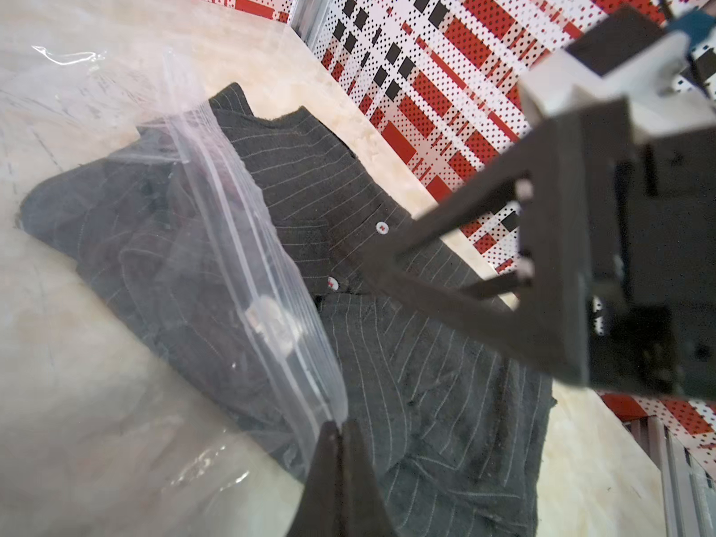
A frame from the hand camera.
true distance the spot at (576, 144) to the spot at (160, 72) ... 310 mm
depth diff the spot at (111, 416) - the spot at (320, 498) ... 57 mm
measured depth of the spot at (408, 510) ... 157 mm
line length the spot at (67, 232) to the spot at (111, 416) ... 89 mm
